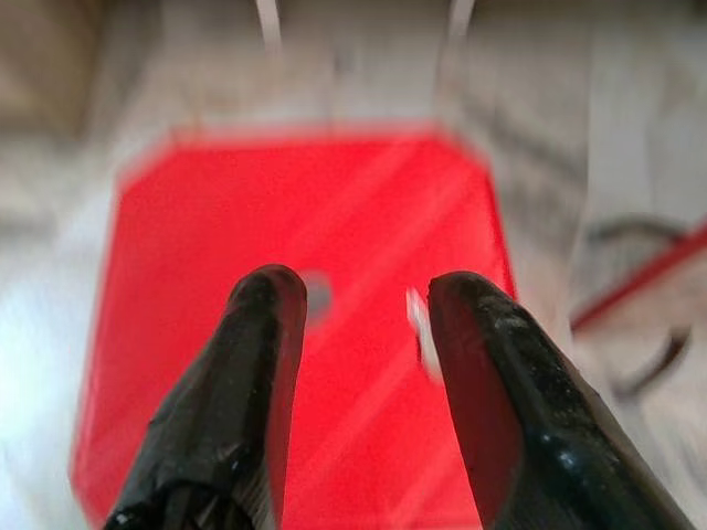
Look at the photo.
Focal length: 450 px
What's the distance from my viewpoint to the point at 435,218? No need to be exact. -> 30 cm
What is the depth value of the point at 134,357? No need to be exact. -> 27 cm
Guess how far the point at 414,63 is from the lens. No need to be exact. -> 88 cm
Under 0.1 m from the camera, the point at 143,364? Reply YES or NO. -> NO
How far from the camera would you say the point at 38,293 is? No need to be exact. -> 76 cm
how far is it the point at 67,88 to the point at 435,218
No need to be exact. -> 80 cm
